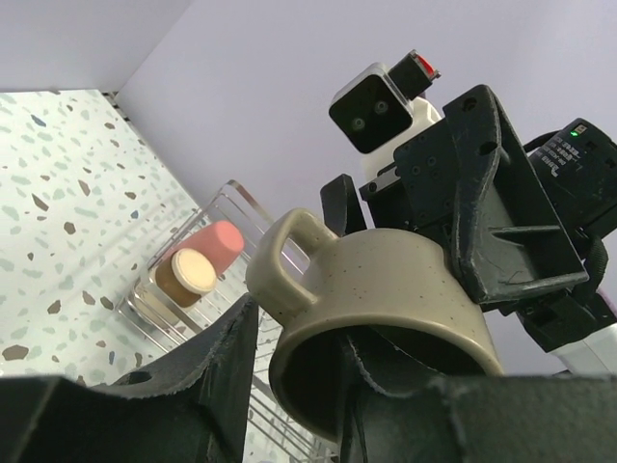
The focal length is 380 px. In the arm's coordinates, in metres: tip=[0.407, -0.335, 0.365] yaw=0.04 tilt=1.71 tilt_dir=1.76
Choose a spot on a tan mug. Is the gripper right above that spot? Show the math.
Tan mug: at (382, 279)
Spot straight below the gripper: below the image
Offset right in the image ≈ -0.011 m
Offset up in the image ≈ -0.032 m, ignoring height (the point only appears above the landing spot because of the viewpoint)
Image right, in the arm's axes = (cos(yaw), sin(yaw)) = (cos(0.04), sin(0.04)) = (0.999, 0.040)
Image up, in the arm's axes = (-sin(yaw), cos(yaw)) = (-0.040, 0.999)
Move = offset right × image right + offset up × image up = -0.011 × (0.999, 0.040) + (-0.032) × (-0.040, 0.999) = (-0.010, -0.032) m
New position = tip + move = (0.407, -0.335) + (-0.010, -0.032) = (0.397, -0.367) m
Distance to move = √((-0.010)² + (-0.032)²) = 0.034 m
Lined up (within 0.02 m)? 0.034 ≥ 0.02, so no
